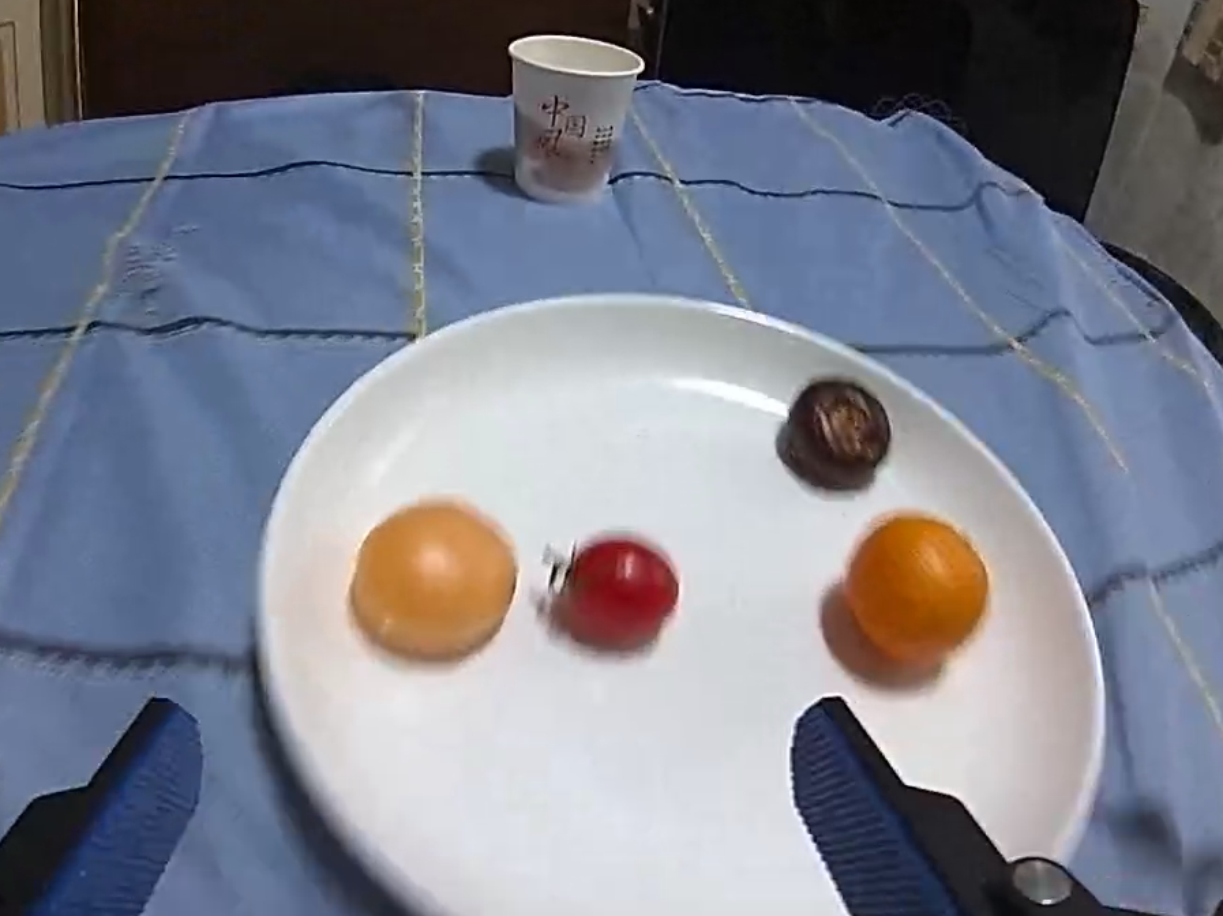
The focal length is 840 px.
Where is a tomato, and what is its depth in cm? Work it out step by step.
Position in the image: (615, 590)
Edge pixels: (553, 590), (678, 597)
Span in pixels = √((678 − 553)² + (597 − 590)²) = 125 px
Actual span ≈ 3.5 cm
Depth = focal length × actual span ÷ span in pixels = 840 × 3.5 ÷ 125 = 23.5 cm
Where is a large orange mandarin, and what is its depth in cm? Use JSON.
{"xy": [918, 584], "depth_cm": 21.7}
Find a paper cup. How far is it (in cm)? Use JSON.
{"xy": [570, 86], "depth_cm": 39.4}
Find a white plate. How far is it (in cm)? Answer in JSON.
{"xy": [585, 818], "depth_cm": 20.3}
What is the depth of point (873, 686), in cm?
23.5
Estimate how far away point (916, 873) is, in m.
0.075
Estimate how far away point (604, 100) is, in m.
0.403
